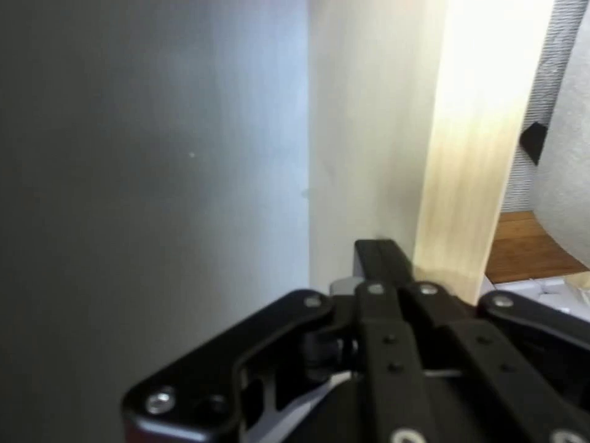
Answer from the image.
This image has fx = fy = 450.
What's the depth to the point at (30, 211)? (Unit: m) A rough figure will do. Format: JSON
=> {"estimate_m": 0.31}
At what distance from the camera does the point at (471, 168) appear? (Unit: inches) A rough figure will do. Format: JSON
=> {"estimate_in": 5}
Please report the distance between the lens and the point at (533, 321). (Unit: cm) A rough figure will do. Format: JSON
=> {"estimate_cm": 11}
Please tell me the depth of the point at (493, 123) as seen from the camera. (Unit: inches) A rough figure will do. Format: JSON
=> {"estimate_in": 5}
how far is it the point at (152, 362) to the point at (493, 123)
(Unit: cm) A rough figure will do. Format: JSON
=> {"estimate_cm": 37}
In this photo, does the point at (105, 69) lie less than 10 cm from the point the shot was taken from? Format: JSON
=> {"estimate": false}
